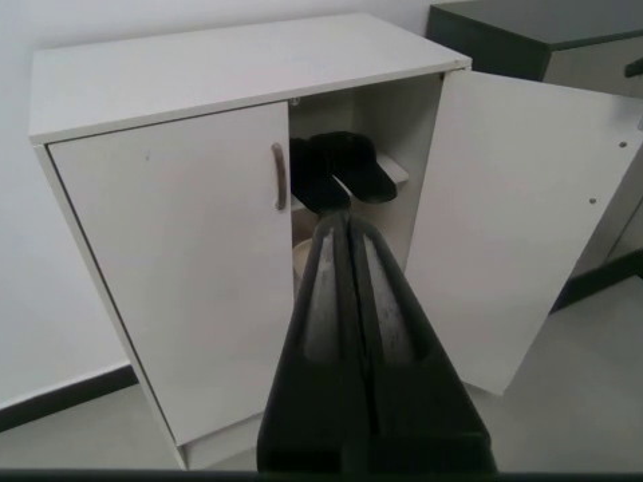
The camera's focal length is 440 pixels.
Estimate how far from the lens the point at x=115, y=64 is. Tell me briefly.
Approximately 22.6 inches.
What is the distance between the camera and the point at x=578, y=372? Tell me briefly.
Close to 48.7 inches.
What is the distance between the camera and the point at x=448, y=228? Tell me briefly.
It's about 30.9 inches away.
